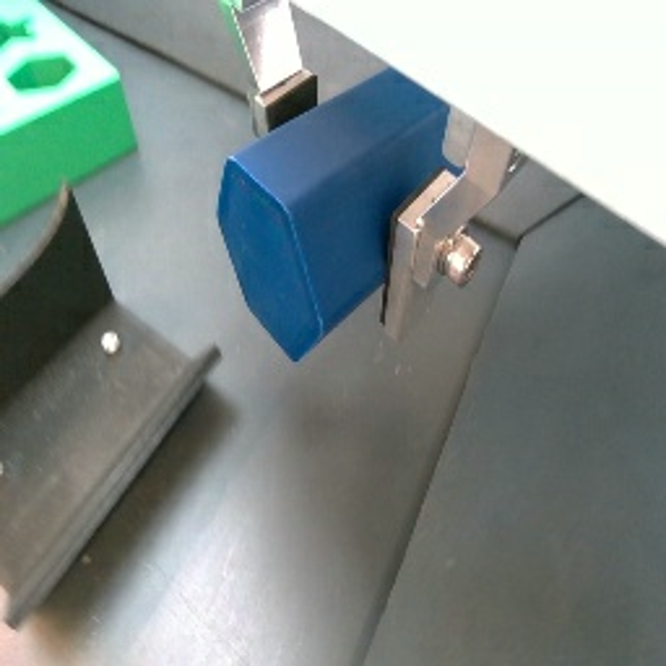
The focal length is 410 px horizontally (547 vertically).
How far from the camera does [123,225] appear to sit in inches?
12.43

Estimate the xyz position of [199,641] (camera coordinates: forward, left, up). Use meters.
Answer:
(0.185, 0.058, -0.106)

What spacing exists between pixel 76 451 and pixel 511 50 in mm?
241

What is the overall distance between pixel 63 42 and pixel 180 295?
219 mm

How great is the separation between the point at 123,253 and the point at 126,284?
26mm

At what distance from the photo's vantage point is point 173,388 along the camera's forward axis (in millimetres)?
238

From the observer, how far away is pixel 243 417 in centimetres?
24.1

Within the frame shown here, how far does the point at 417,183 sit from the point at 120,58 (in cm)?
45.6

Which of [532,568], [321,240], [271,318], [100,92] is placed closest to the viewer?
[321,240]

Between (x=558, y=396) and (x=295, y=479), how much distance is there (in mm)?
138

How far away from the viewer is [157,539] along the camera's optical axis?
0.205 m

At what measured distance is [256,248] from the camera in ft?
0.370

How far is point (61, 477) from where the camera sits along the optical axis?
8.30 inches

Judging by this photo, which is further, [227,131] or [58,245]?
[227,131]

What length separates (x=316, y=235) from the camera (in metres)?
0.100

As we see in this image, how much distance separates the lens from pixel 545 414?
19.6cm

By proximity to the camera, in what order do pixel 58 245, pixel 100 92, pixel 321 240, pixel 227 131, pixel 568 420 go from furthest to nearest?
pixel 227 131 → pixel 100 92 → pixel 58 245 → pixel 568 420 → pixel 321 240

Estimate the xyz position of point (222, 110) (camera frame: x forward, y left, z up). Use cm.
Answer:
(40.1, 10.2, 16.6)

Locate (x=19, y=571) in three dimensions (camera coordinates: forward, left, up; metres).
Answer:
(0.189, 0.143, -0.084)

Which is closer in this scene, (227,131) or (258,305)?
(258,305)

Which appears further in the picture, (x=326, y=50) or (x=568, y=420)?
(x=326, y=50)

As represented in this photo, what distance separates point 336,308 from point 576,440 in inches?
5.20

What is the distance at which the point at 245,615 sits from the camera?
0.626 feet
